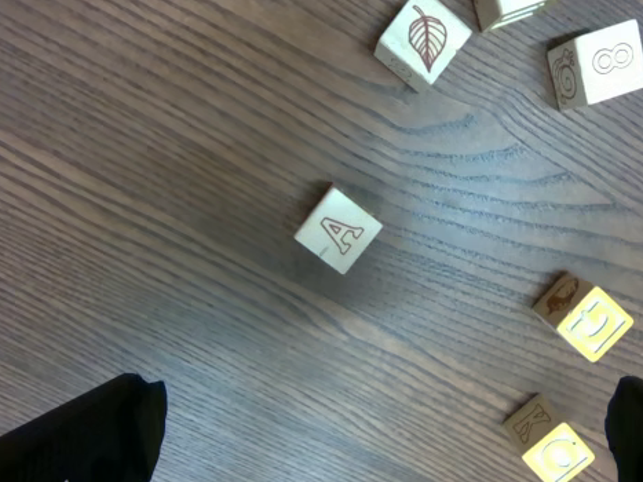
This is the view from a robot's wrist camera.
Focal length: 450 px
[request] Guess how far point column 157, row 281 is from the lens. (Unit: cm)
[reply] 25cm.
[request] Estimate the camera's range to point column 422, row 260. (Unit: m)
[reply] 0.24m.
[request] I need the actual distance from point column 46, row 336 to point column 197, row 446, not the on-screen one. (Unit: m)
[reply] 0.10m.
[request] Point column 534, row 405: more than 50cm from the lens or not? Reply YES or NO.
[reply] NO.
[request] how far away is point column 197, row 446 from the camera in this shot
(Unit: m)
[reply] 0.26m.
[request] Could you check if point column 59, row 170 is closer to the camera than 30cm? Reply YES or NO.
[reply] YES.
